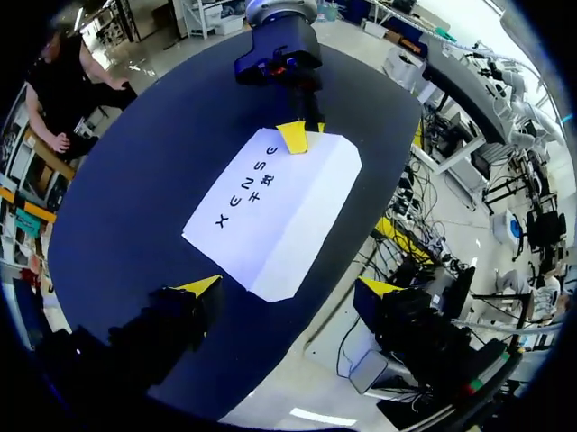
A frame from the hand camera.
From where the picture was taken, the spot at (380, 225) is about 1037 millimetres away.
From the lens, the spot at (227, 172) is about 245 millimetres away.
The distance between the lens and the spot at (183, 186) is 282 millimetres.
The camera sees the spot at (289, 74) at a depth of 178 millimetres.
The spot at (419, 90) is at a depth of 1246 millimetres.
